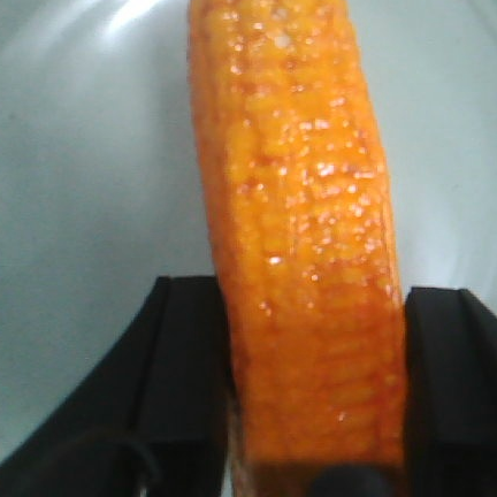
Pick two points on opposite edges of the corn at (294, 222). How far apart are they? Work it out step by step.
Actual size ~ 3.3 cm
Edges: (210, 231), (391, 212)
Size in the image = sqrt((391 - 210)**2 + (231 - 212)**2) = 182 px
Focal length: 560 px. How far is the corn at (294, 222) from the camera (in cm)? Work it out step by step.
Distance = focal length * actual size / size in the image = 560 * 3.3 / 182 = 10.2 cm
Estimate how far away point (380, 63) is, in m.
0.15
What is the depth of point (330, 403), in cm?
9.5
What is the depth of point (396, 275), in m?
0.10
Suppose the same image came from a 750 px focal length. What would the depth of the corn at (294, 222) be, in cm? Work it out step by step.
Distance = focal length * actual size / size in the image = 750 * 3.3 / 182 = 13.6 cm
